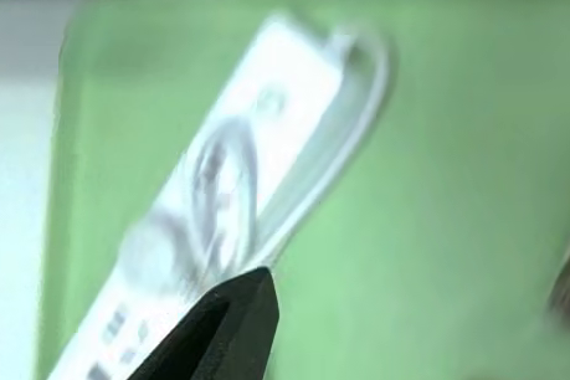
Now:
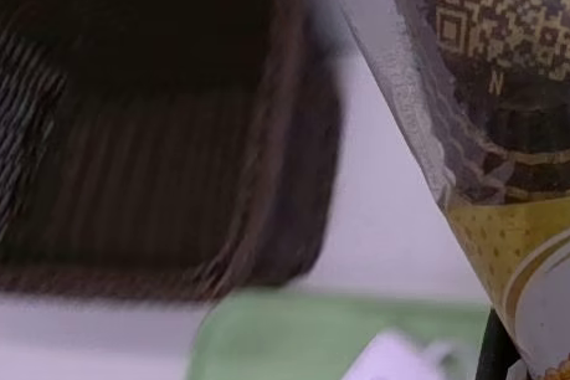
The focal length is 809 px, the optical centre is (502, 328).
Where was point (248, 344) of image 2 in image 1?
[124, 56]
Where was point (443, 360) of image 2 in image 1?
[348, 54]
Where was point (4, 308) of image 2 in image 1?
out of view
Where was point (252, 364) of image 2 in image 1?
[131, 80]
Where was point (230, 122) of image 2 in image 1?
out of view
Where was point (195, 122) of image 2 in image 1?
out of view
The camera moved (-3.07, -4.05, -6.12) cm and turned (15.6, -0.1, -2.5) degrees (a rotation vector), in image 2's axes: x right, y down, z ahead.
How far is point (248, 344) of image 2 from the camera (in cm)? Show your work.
Match in image 1: (124, 56)
Lens distortion: small
With the camera's turn undone = (124, 56) rotated by (-15.6, 0.1, 2.5) degrees = (153, 271)
Disparity in x = 153 − 248 = -95 px
Pixels from centre = 153 − 502 = -349 px
Depth = (focal length × move right − pixels from centre × move ahead) / disparity = (809 × (-3.07) − (-349) × (-6.12)) / (-95) = (-2483.63 − 2135.88) / (-95) = -4619.51 / (-95) = 48.6 cm
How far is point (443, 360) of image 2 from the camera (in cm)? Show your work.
Match in image 1: (348, 54)
Lens distortion: small
With the camera's turn undone = (348, 54) rotated by (-15.6, 0.1, 2.5) degrees = (364, 278)
Disparity in y = 278 − 360 = -82 px
Pixels from centre = 278 − 328 = -50 px
Depth = (focal length × move down − pixels from centre × move ahead) / disparity = (809 × (-4.05) − (-50) × (-6.12)) / (-82) = (-3276.45 − 306) / (-82) = -3582.45 / (-82) = 43.7 cm
